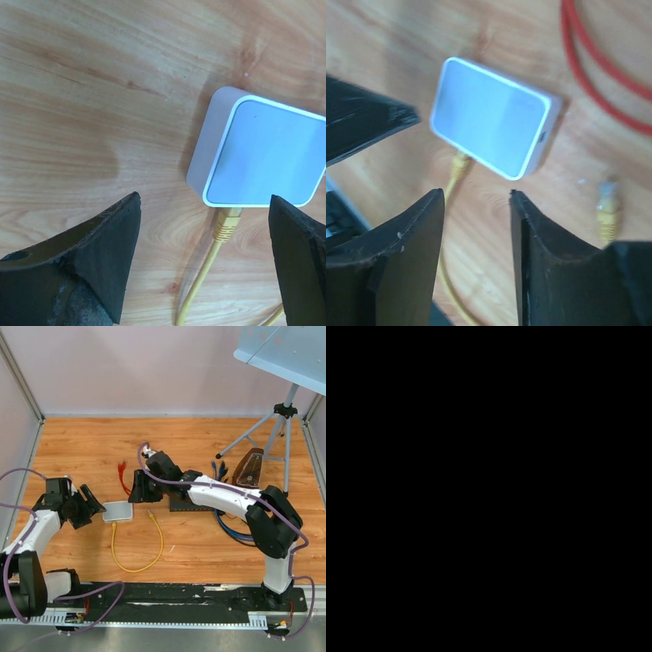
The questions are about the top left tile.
- left/right distance from the fingertips to the small white square plastic switch at (266, 153)
- Right: 0.038 meters
- Forward distance along the approach axis, fingertips to the small white square plastic switch at (266, 153)?
- ~0.039 meters
